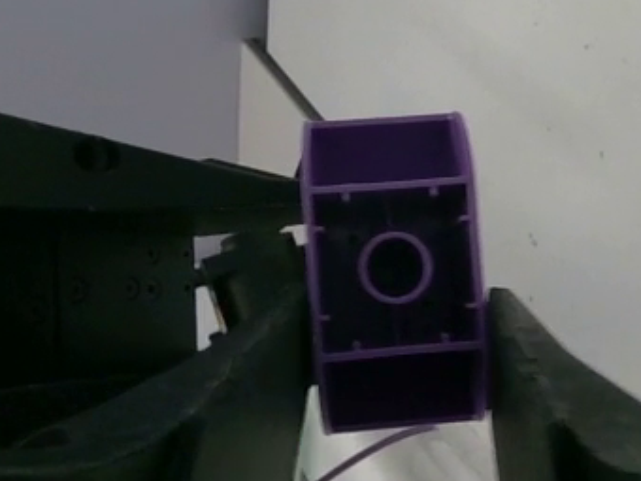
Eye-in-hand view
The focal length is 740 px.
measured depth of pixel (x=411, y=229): 14 cm
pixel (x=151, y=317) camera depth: 21 cm
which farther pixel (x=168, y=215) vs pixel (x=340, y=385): pixel (x=168, y=215)
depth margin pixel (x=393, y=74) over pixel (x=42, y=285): 35 cm
